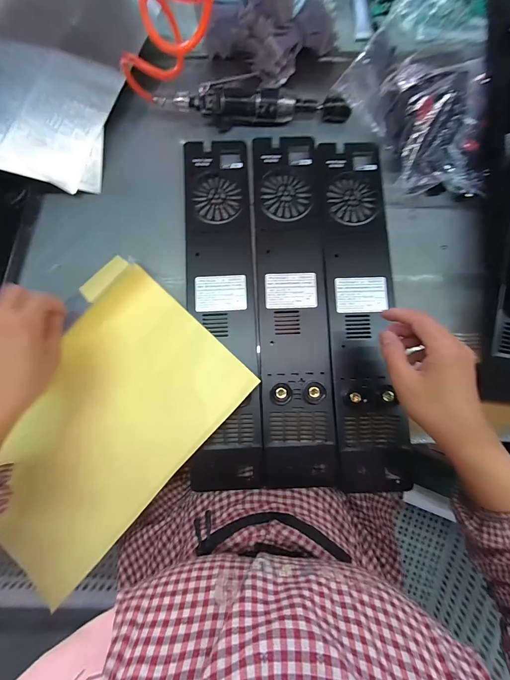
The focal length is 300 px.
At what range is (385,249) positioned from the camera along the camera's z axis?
43.6 centimetres

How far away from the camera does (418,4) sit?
1.578ft

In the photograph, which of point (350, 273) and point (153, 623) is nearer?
point (153, 623)

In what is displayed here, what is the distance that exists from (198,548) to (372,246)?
0.460 meters

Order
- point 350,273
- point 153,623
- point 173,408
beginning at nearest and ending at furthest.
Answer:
point 153,623 → point 173,408 → point 350,273

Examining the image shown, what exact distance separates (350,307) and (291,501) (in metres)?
0.272

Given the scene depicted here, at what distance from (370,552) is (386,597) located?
7.00 inches

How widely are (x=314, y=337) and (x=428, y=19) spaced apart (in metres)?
0.563

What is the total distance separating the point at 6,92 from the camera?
381 mm

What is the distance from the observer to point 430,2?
47.8 cm

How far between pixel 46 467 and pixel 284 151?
55.7cm

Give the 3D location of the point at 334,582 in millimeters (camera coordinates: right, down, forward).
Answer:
(66, 201, 247)

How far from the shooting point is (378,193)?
1.457ft

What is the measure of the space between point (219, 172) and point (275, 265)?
16.8 cm

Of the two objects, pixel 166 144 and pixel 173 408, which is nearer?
pixel 173 408

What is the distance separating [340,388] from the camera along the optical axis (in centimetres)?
40.2

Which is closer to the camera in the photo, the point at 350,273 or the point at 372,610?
the point at 372,610

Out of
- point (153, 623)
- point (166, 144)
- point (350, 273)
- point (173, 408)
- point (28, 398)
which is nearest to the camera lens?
point (153, 623)

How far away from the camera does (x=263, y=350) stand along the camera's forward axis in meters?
0.410

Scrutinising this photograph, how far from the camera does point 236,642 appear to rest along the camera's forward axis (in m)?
0.191

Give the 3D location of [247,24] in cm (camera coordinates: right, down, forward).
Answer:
(-1.1, -46.2, 43.6)

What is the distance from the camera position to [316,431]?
395 millimetres

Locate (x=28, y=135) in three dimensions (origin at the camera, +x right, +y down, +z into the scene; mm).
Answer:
(-301, -271, 394)
